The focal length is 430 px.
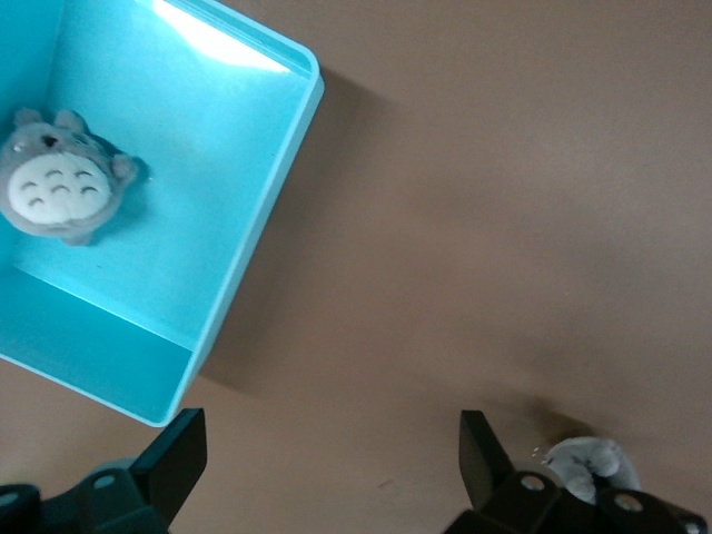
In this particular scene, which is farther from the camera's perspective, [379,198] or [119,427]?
[119,427]

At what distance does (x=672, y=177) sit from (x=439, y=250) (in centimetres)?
20.5

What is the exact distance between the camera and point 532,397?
44.8 cm

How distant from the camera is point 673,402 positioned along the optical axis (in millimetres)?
439

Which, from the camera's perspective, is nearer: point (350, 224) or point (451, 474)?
point (350, 224)

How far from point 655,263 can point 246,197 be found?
37.9cm

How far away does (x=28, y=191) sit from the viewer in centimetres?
32.8

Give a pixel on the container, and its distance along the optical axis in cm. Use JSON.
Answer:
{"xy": [258, 210], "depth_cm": 29.5}

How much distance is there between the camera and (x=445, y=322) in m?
0.425

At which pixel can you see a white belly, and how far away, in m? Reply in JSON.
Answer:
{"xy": [58, 191], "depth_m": 0.334}

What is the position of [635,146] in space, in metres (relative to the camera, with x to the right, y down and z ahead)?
(0.232, -0.105, 0.358)

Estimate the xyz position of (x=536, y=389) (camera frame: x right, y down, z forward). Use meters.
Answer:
(0.183, 0.122, 0.444)

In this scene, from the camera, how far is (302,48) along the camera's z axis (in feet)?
0.846

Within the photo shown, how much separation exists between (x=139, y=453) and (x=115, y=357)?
17.9cm

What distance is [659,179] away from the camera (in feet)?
1.200

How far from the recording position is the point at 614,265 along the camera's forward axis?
0.394 metres

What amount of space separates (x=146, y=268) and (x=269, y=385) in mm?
174

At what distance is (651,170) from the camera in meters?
0.364

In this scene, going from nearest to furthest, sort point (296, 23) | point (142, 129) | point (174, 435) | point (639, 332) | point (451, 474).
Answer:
point (174, 435) < point (296, 23) < point (142, 129) < point (639, 332) < point (451, 474)
